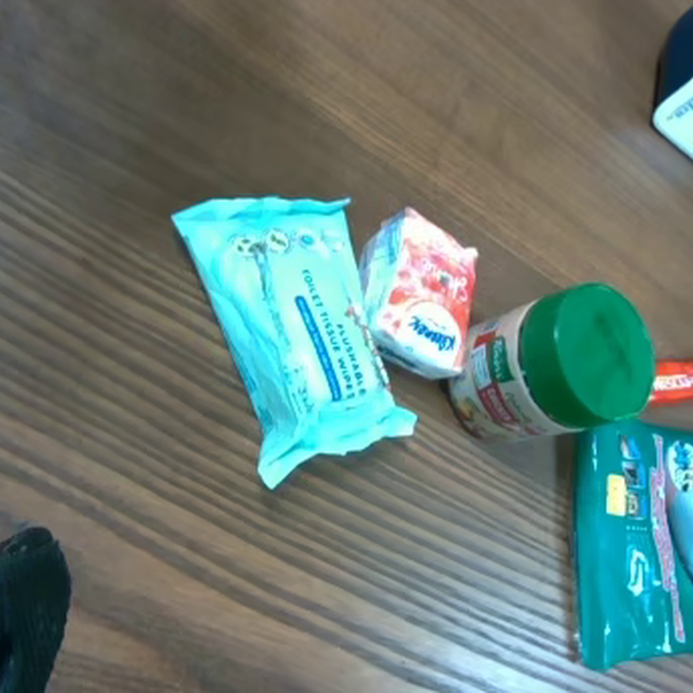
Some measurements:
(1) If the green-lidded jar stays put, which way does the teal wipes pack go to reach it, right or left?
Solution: right
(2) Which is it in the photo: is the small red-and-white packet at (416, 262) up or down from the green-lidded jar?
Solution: up
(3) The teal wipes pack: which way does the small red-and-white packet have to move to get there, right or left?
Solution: left
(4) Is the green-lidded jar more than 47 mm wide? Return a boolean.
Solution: true
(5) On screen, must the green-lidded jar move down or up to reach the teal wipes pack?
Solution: up
